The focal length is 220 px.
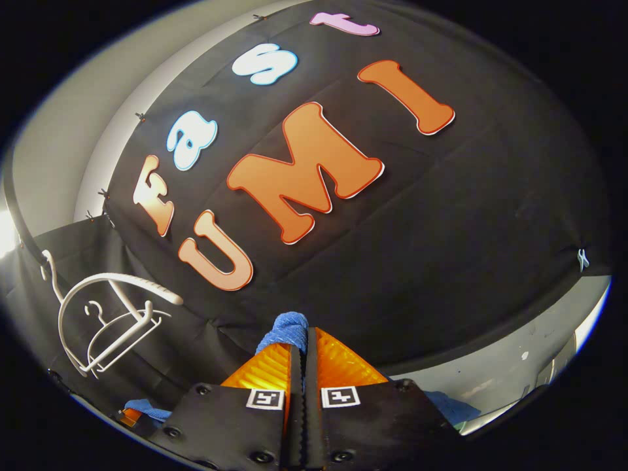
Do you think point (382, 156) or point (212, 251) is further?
point (212, 251)

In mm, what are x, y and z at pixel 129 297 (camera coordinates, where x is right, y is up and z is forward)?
(-881, -335, 663)

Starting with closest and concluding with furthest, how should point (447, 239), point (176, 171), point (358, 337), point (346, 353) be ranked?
point (346, 353) < point (447, 239) < point (176, 171) < point (358, 337)

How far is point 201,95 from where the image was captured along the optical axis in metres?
0.535

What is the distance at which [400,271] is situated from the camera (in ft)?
1.986

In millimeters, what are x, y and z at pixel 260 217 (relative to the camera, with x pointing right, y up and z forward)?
(-165, 63, 619)

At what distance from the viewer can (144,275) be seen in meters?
0.823

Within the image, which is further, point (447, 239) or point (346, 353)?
point (447, 239)

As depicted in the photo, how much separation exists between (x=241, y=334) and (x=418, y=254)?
0.900 meters

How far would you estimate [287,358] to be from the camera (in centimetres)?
9.8

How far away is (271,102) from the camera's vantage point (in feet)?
1.651

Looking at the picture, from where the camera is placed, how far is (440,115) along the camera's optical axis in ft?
1.390

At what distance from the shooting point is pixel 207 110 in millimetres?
548

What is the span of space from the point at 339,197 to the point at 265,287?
1.437 feet

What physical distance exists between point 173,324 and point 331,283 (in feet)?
2.646

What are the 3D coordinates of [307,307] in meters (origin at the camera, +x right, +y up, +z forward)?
(-0.020, -0.294, 0.713)

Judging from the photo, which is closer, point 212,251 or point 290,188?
point 290,188

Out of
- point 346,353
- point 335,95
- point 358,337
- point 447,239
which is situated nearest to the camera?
point 346,353

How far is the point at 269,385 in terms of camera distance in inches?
2.78

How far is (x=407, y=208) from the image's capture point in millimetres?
539

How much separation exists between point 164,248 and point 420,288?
1.059 meters

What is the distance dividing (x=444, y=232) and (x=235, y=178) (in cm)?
66.2

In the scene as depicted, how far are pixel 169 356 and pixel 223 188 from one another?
86.8 centimetres
